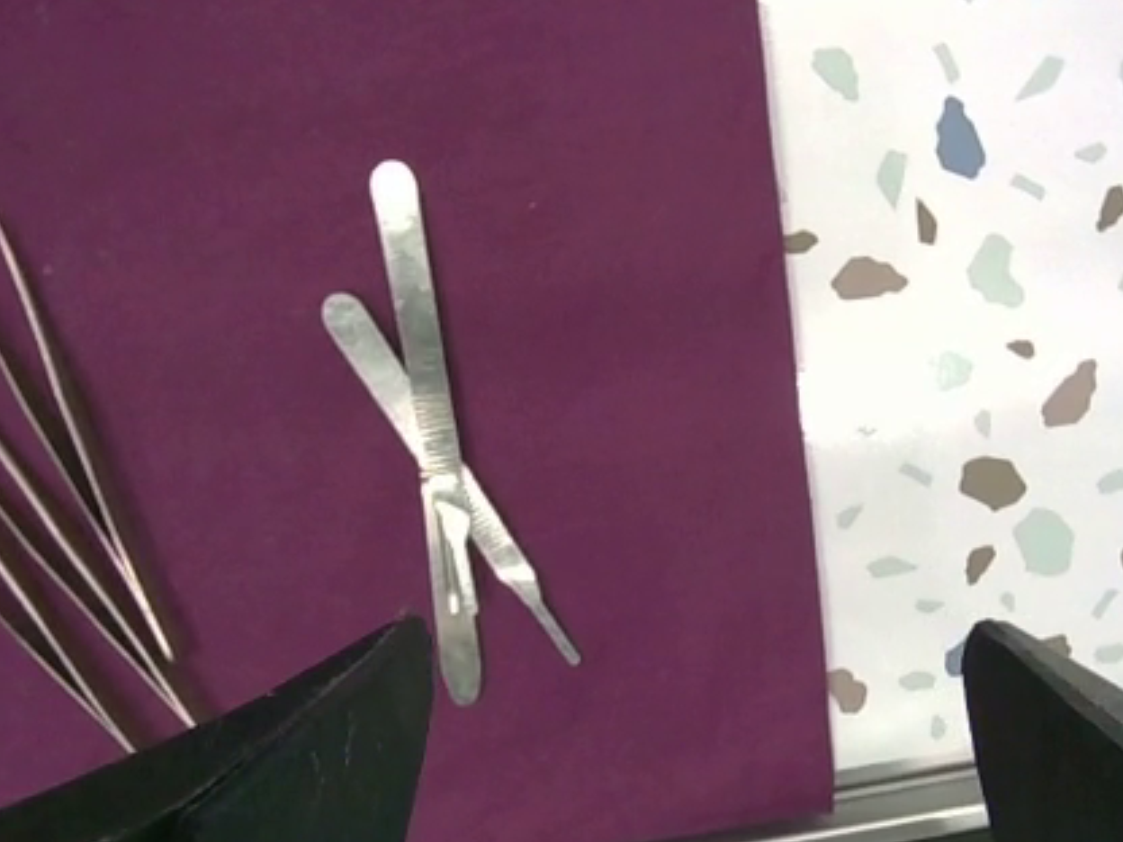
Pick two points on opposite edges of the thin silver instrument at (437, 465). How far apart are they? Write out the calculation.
Real size ≈ 15.4 cm
Endpoints: (393, 164), (472, 700)
Apparent size = √((472 - 393)² + (700 - 164)²) = 542 px
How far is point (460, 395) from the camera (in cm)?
29.2
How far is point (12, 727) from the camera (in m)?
0.309
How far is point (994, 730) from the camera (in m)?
0.135
